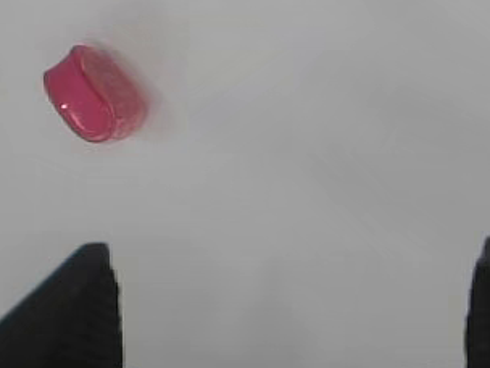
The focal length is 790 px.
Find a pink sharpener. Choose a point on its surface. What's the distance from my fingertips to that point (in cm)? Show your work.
Where the fingertips would meet: pixel (288, 263), depth ≈ 12.1 cm
Pink sharpener: pixel (94, 96), depth ≈ 29.7 cm
Ahead = object depth − fingertip depth = 29.7 − 12.1 = 17.6 cm
Right of the fingertips ≈ -7.5 cm
Down from the fingertips ≈ -2.6 cm
Total distance = √(ahead² + right² + down²) = √(17.6² + (-7.5)² + (-2.6)²) = 19.3 cm
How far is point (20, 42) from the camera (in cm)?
33.5
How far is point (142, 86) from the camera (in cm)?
33.1
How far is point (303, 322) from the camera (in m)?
0.336
